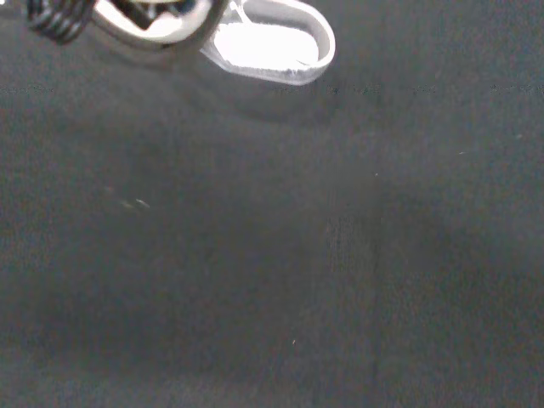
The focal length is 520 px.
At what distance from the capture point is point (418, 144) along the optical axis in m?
0.24

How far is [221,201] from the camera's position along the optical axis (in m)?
0.21

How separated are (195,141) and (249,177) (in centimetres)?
2.8

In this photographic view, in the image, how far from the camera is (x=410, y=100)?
24.5cm

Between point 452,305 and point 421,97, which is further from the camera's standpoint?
point 421,97

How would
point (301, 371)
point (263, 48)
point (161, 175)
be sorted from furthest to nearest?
point (263, 48) → point (161, 175) → point (301, 371)

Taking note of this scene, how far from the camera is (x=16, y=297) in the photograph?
18.9cm

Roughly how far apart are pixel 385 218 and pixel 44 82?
157 millimetres

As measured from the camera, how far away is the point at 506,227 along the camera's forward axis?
0.22 m

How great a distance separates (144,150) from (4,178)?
2.14 inches

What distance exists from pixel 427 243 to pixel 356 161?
0.05 meters

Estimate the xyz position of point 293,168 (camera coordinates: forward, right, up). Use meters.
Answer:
(0.223, 0.008, 0.016)

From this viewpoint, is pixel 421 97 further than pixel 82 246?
Yes

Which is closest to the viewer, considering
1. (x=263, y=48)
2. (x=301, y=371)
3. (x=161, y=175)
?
(x=301, y=371)

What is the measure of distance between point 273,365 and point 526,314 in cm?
10.4

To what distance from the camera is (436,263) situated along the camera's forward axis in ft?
0.70

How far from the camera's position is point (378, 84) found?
247mm

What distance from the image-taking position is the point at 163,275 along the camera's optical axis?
19.8 centimetres

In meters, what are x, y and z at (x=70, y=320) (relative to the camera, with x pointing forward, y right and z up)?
(0.188, -0.073, -0.042)

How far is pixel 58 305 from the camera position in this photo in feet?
0.62

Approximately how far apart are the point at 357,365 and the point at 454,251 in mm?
64

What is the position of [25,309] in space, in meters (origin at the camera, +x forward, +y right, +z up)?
(0.188, -0.089, -0.038)
